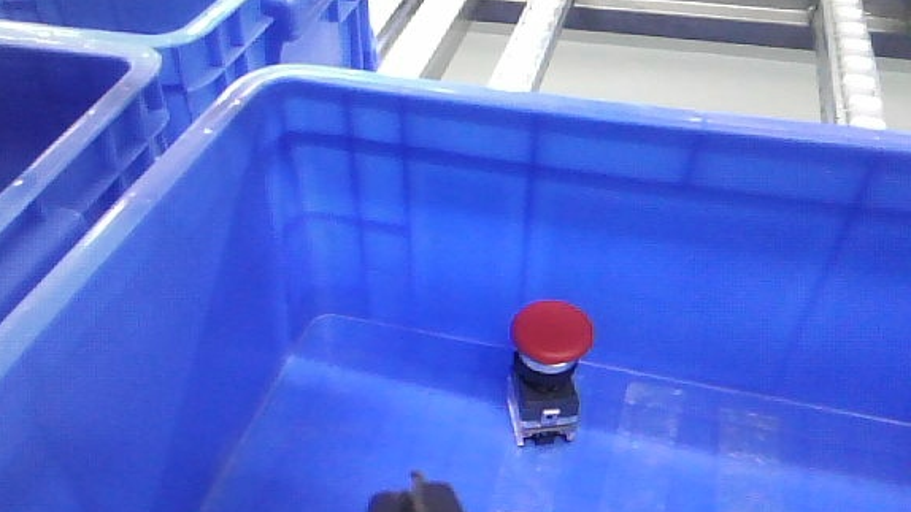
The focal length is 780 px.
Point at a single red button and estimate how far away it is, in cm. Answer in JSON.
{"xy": [553, 333], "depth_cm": 35.0}
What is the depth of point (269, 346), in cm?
41.7
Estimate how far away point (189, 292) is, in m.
0.33
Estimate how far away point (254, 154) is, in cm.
36.4
